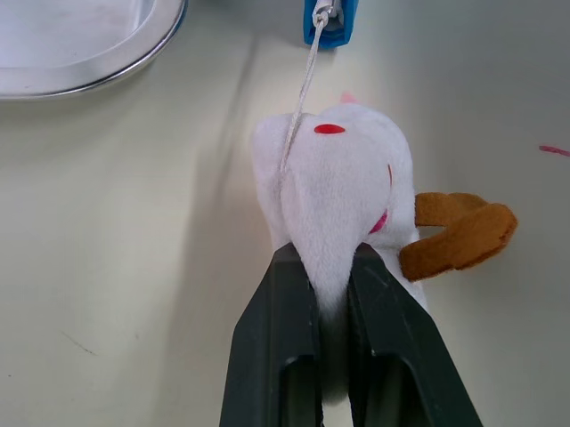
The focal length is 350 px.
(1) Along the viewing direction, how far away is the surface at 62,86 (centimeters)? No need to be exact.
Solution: 12 cm
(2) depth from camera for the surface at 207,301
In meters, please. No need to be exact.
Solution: 0.11 m
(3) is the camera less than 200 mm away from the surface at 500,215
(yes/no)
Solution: Yes
